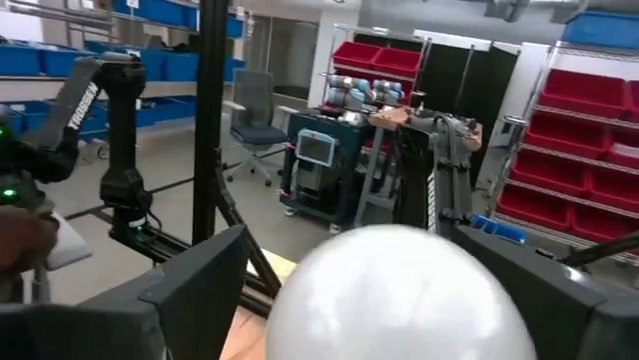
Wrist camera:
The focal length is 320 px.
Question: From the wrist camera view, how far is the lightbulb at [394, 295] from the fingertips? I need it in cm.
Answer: 4.2

